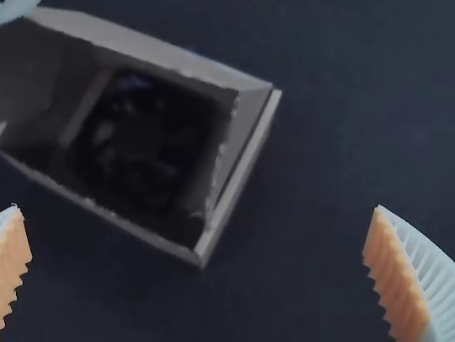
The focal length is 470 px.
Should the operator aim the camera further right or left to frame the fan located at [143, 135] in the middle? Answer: left
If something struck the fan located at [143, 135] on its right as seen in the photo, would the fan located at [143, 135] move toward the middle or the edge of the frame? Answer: the edge
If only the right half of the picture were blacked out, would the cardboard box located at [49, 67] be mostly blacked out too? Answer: no
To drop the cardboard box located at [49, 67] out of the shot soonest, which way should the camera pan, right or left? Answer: right
